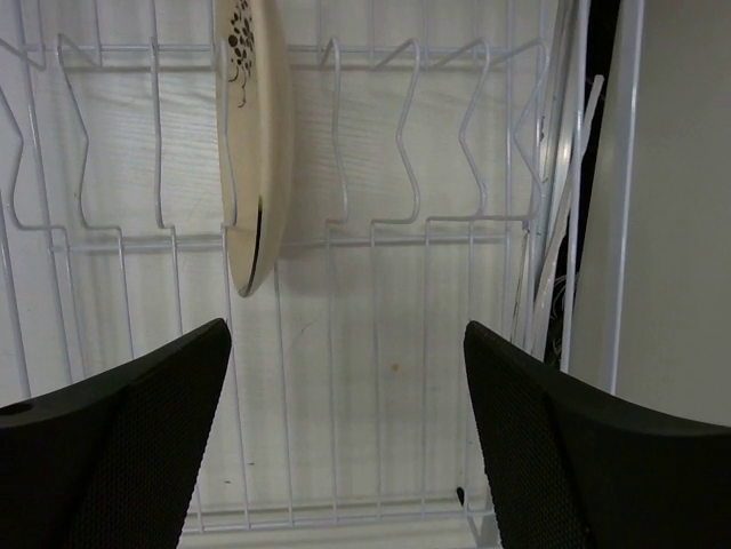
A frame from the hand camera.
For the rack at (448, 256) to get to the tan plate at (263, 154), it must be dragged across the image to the left.
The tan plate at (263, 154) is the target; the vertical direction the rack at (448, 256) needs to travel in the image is up.
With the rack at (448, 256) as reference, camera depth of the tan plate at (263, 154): closer.
